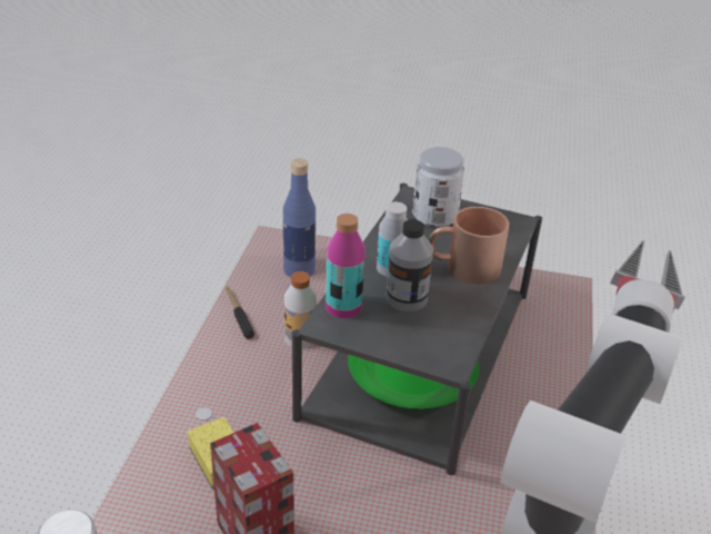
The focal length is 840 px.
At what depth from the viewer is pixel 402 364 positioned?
3.746 feet

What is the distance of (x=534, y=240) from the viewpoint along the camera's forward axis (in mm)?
1469

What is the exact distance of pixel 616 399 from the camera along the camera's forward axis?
884mm

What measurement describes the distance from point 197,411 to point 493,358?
489 millimetres

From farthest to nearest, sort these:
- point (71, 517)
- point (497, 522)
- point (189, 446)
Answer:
point (189, 446) → point (497, 522) → point (71, 517)

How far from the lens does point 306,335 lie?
118.1 cm

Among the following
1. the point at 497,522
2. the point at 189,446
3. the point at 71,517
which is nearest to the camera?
the point at 71,517

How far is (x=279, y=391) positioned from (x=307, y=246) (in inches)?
12.04

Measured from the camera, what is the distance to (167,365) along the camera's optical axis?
255.4 cm

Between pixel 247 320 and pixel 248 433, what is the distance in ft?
1.35

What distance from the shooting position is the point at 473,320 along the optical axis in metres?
1.22

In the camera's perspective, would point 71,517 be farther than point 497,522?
No

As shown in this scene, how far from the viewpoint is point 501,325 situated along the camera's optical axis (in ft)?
4.82

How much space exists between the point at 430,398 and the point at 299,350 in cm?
23.8

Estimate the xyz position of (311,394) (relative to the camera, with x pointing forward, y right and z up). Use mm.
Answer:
(1317, -69, -199)

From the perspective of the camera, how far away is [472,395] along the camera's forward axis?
52.32 inches

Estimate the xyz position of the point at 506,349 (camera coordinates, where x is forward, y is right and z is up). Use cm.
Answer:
(143.5, 25.6, -14.1)

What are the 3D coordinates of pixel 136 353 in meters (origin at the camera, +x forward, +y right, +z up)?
(2.591, -0.676, -0.265)

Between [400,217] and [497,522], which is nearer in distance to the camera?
[497,522]

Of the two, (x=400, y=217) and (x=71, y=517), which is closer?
(x=71, y=517)

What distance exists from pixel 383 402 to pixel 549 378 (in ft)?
0.93

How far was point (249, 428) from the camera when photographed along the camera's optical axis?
1.05 m

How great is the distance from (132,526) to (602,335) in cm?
66.0
